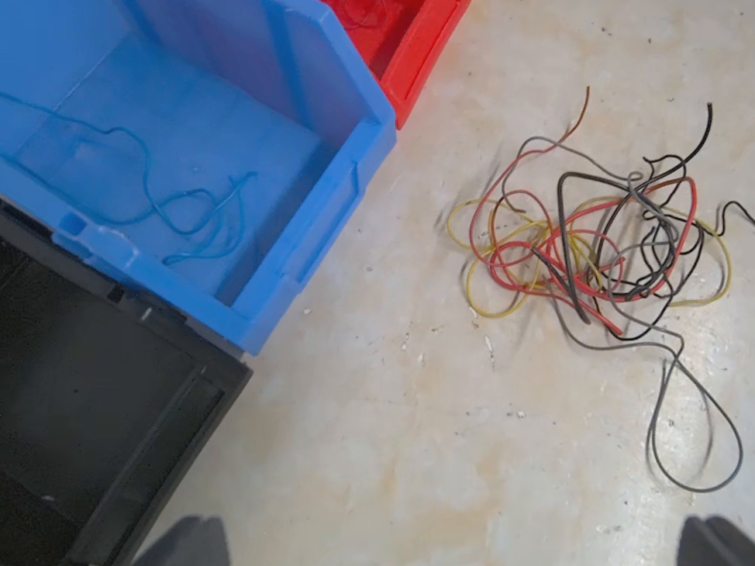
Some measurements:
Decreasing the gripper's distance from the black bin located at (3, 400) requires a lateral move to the left.
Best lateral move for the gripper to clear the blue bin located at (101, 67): right.
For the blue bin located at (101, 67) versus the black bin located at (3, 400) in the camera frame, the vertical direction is up.
